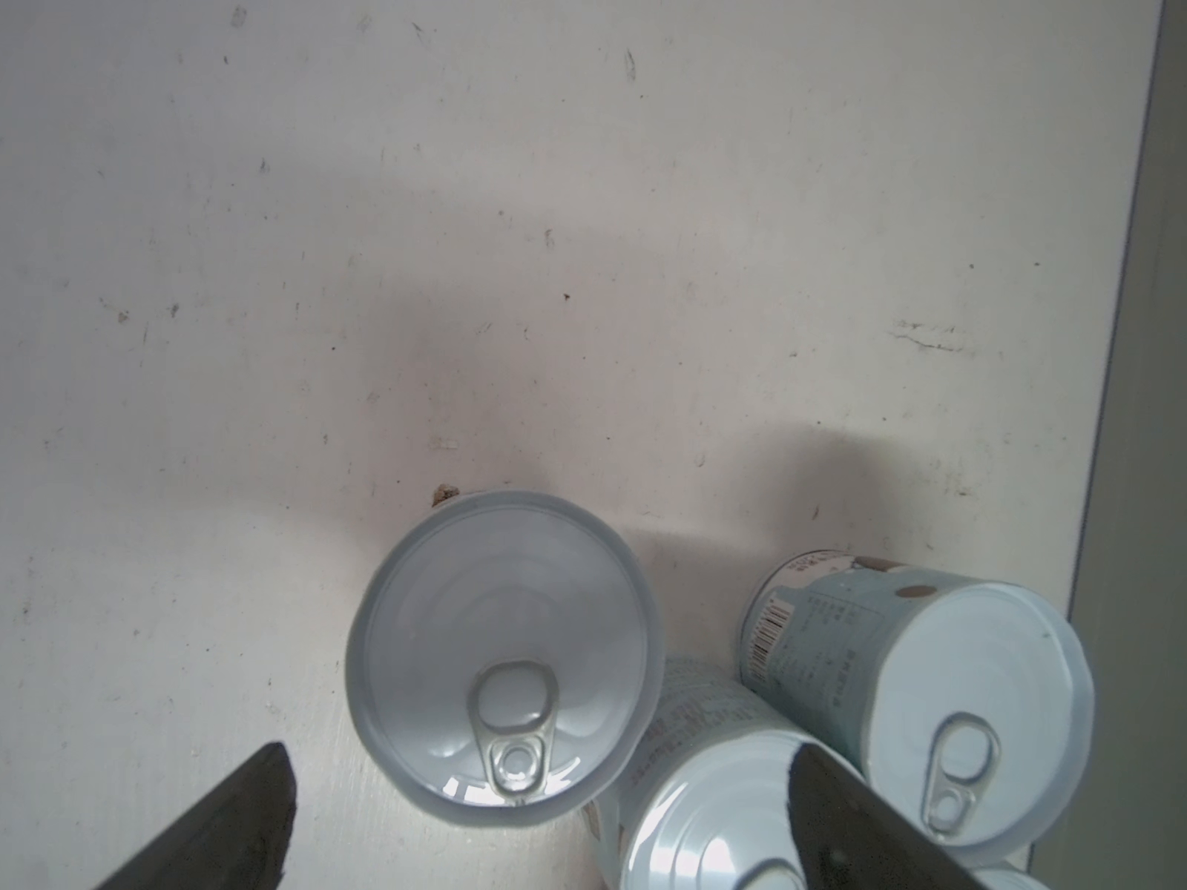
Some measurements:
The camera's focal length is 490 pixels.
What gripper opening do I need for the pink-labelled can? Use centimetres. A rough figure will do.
7 cm
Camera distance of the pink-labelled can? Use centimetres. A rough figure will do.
12 cm
